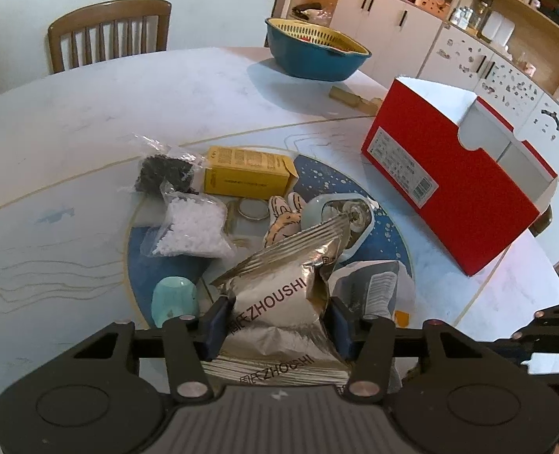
### Depth reading at the point at (x=434, y=140)?
A) 545 millimetres B) 262 millimetres
B

### Is it the case that the point at (x=261, y=74) is closer to the camera than the crinkled silver foil snack pouch at (x=282, y=286)?
A) No B) Yes
A

### Which sits closer to the camera, the point at (x=299, y=156) or the point at (x=383, y=14), in this frame?
A) the point at (x=299, y=156) B) the point at (x=383, y=14)
A

### Depth to the point at (x=294, y=195), please.
A) 145 millimetres B) 233 millimetres C) 600 millimetres D) 374 millimetres
B

### Estimate the camera's range to the point at (x=200, y=382).
A) 63 millimetres B) 126 millimetres
A

### distance from camera to the point at (x=53, y=411)?
A) 159 millimetres B) 41 millimetres C) 21 millimetres D) 81 millimetres
B

